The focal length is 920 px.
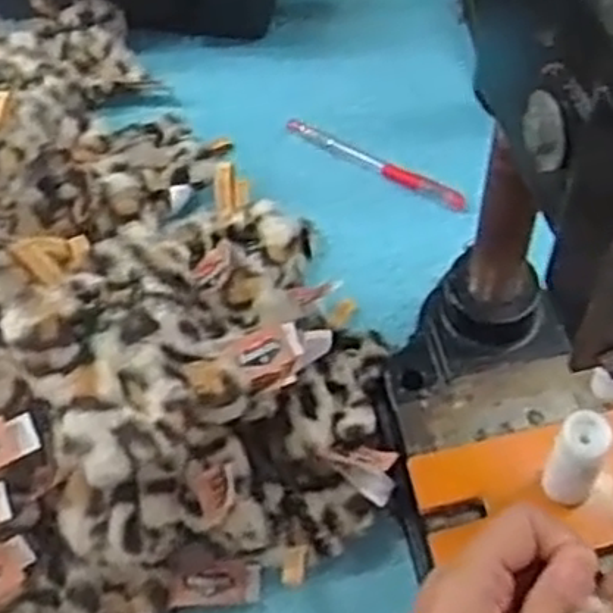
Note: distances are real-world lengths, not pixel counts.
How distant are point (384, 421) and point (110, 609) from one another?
0.577 feet

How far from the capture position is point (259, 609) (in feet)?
1.709

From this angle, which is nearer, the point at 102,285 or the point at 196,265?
the point at 102,285

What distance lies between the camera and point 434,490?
0.501 meters

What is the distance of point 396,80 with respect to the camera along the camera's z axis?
0.739 m

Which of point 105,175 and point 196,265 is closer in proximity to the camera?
point 196,265

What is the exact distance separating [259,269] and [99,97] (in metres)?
0.259

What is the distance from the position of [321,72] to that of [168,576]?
0.407m

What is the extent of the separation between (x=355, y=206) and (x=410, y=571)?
26.3 cm

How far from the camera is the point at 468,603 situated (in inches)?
14.24

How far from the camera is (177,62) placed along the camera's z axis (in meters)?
0.746

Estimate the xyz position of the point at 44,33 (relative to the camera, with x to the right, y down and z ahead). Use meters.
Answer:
(-0.211, -0.221, 0.735)

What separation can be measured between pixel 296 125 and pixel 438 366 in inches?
9.53

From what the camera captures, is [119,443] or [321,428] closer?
[119,443]

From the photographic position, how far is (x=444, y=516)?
498 millimetres

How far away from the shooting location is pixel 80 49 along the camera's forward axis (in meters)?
0.716

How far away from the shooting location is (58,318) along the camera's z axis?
1.487 ft

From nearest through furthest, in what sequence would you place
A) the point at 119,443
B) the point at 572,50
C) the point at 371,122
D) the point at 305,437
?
the point at 572,50 < the point at 119,443 < the point at 305,437 < the point at 371,122

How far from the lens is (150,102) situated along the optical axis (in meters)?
0.729

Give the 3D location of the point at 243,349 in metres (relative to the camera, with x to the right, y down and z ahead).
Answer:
(-0.032, 0.021, 0.488)

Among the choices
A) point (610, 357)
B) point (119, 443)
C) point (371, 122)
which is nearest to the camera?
point (610, 357)

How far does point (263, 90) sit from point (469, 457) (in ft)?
1.152

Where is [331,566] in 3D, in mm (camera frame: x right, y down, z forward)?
(15, 140, 534)
